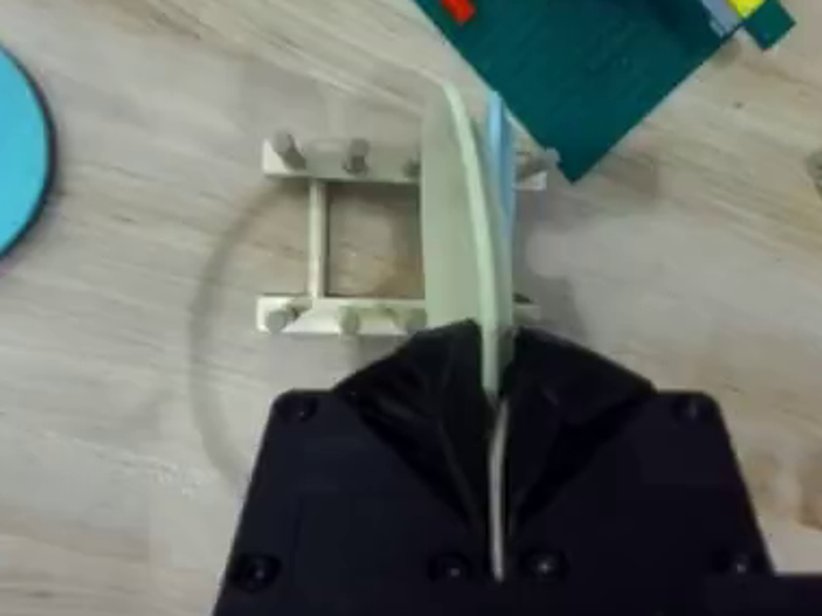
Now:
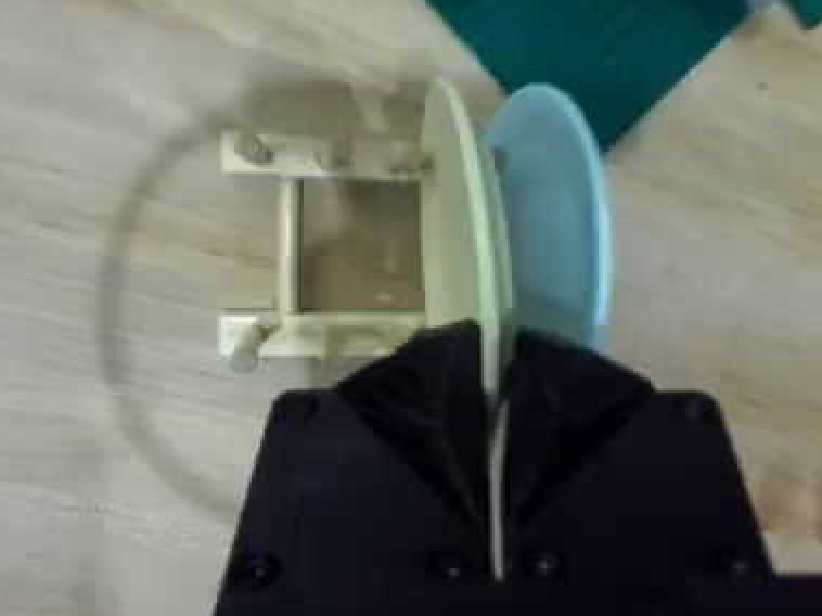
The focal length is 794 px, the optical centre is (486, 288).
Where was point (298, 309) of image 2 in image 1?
[324, 293]
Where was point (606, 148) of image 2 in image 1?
[596, 159]
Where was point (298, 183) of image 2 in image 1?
[326, 185]
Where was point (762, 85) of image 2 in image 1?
[738, 105]
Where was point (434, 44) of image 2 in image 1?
[447, 69]
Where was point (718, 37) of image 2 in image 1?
[697, 63]
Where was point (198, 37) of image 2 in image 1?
[248, 65]
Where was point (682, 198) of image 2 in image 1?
[667, 204]
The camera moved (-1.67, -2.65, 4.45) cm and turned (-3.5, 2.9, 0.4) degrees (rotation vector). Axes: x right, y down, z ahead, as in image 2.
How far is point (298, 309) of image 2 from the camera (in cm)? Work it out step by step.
Same point in image 1: (324, 293)
Lens distortion: small
Without the rotation = (324, 293) rotated by (3.5, -2.9, -0.4) degrees = (281, 246)
Disparity in y = 246 - 309 = -63 px
Pixels from centre = 246 - 288 = -42 px
Depth = (focal length * move down - pixels from centre * move ahead) / disparity = (794 * (-2.65) - (-42) * 4.45) / (-63) = (-2104.1 - (-186.9)) / (-63) = -1917.2 / (-63) = 30.4 cm
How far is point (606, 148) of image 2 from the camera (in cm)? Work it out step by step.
Same point in image 1: (596, 159)
Lens distortion: small
Without the rotation = (596, 159) rotated by (3.5, -2.9, -0.4) degrees = (555, 109)
Disparity in x = 555 - 606 = -51 px
Pixels from centre = 555 - 486 = 69 px
Depth = (focal length * move right - pixels from centre * move ahead) / disparity = (794 * (-1.67) - 69 * 4.45) / (-51) = (-1325.98 - 307.05) / (-51) = -1633.03 / (-51) = 32.0 cm
